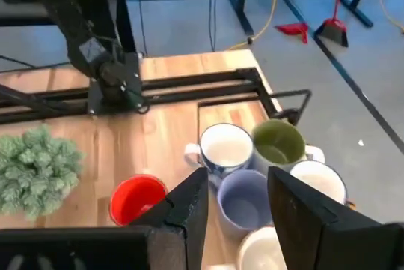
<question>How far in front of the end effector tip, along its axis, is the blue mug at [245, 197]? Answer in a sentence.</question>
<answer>The axial distance from the jaws to the blue mug at [245, 197] is 23.5 cm.</answer>
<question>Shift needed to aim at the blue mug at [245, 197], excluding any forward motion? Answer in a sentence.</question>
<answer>To face the blue mug at [245, 197] head-on, the hand should translate 3.4 cm right and 17.4 cm down.</answer>
